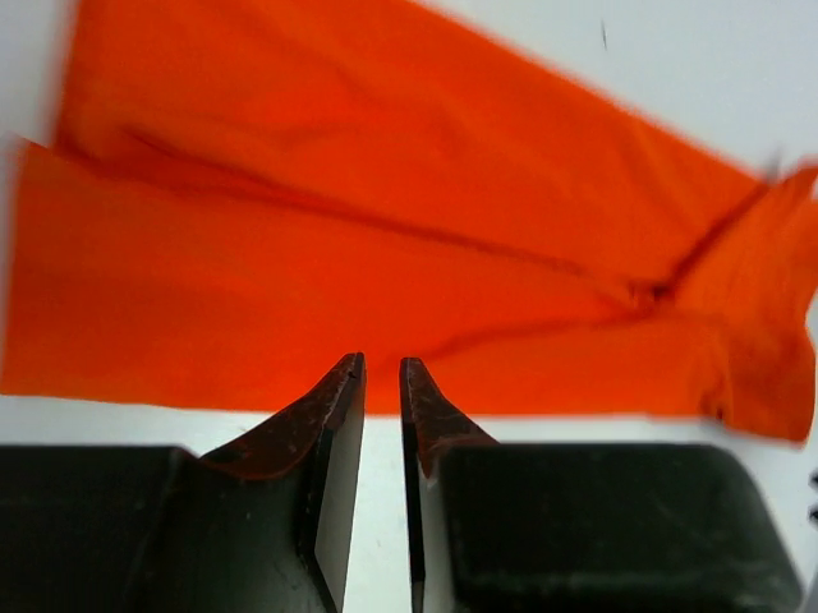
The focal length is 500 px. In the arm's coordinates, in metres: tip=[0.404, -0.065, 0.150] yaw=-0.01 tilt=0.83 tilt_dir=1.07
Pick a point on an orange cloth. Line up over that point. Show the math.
Orange cloth: at (283, 185)
Going straight down, the gripper lands at: (283, 307)
Error right in the picture ~ -0.001 m
Error up in the picture ~ 0.059 m
Picture right, in the arm's axes = (cos(yaw), sin(yaw)) = (cos(-0.01), sin(-0.01)) = (1.000, -0.010)
Picture up, in the arm's axes = (-sin(yaw), cos(yaw)) = (0.010, 1.000)
Move = error right * picture right + error up * picture up = -0.001 * (1.000, -0.010) + 0.059 * (0.010, 1.000) = (0.000, 0.059) m
New position = tip + move = (0.404, -0.065) + (0.000, 0.059) = (0.404, -0.006) m
Length of the move = sqrt(0.000**2 + 0.059**2) = 0.059 m
Lined up before the move (within 0.02 m)? 0.059 >= 0.02, so no
